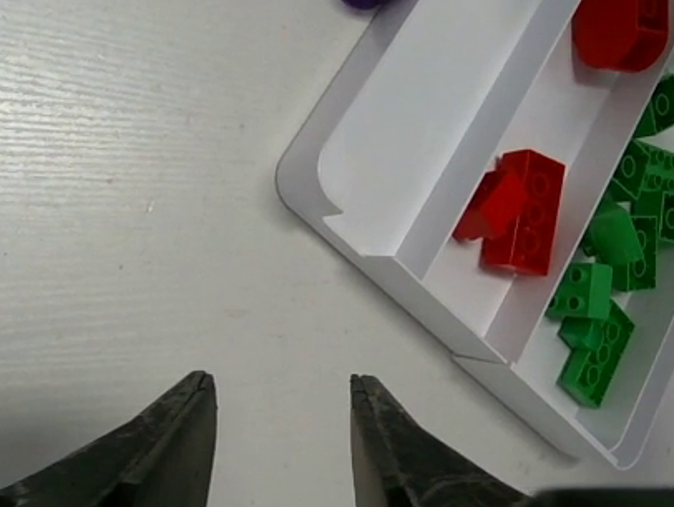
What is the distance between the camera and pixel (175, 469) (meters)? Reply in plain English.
Measured from the camera, pixel (175, 469) is 0.099 meters away.
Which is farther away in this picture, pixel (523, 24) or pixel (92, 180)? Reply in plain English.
In terms of distance to the camera, between pixel (523, 24) and pixel (92, 180) the larger belongs to pixel (523, 24).
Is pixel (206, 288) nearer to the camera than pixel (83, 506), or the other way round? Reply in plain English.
Pixel (83, 506) and pixel (206, 288) differ in depth, and the closer of them is pixel (83, 506).
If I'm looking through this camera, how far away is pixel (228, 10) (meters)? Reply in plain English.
Looking through the camera, pixel (228, 10) is about 0.291 meters away.
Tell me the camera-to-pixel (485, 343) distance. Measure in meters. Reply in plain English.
Relative to the camera, pixel (485, 343) sits at a depth of 0.325 meters.
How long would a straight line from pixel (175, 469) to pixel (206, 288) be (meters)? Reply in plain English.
A string stretched from pixel (175, 469) to pixel (206, 288) would measure 0.189 meters.
